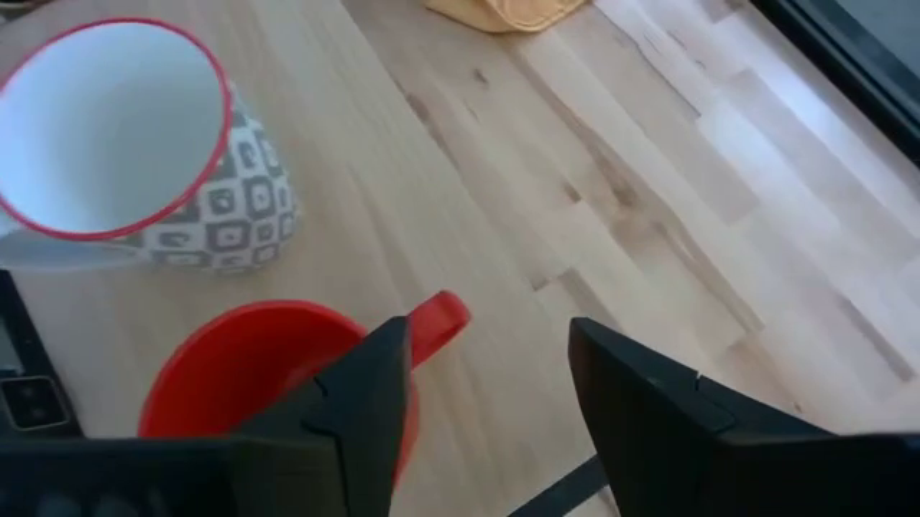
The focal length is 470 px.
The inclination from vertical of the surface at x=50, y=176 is 62°.
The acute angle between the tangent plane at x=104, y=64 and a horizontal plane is 31°.
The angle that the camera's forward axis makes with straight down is 14°.
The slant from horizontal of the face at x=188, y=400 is 84°.
